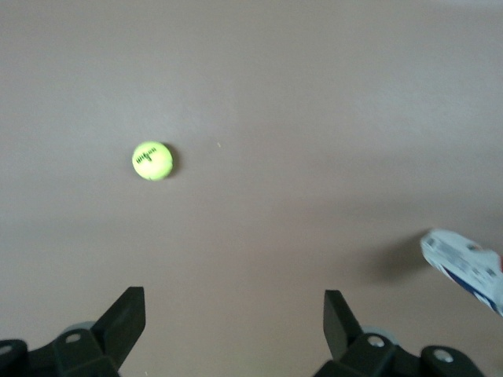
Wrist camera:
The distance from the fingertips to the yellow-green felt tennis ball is 17 inches.
